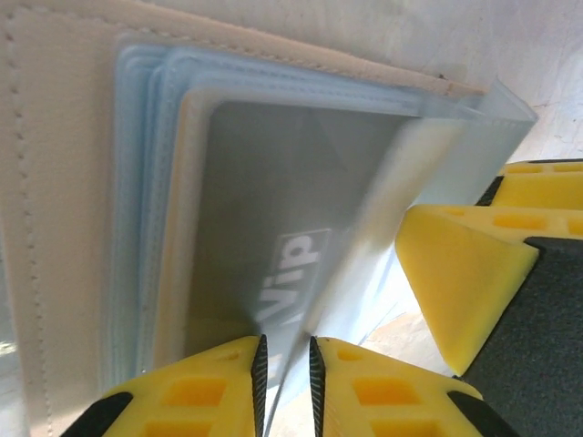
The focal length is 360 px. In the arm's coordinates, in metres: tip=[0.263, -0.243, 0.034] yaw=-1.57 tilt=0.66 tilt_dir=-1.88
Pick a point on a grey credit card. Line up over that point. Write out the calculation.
Grey credit card: at (273, 209)
Spot straight below the gripper: (262, 323)
Error right in the picture ≈ 0.006 m
Error up in the picture ≈ 0.036 m
Picture right, in the arm's axes = (cos(yaw), sin(yaw)) = (cos(-1.57), sin(-1.57)) = (0.001, -1.000)
Picture up, in the arm's axes = (-sin(yaw), cos(yaw)) = (1.000, 0.001)
Move = error right × picture right + error up × picture up = 0.006 × (0.001, -1.000) + 0.036 × (1.000, 0.001) = (0.036, -0.006) m
New position = tip + move = (0.263, -0.243) + (0.036, -0.006) = (0.299, -0.249) m
Distance to move = √(0.036² + (-0.006)²) = 0.036 m
Lined up already (within 0.02 m)? 0.036 ≥ 0.02, so no
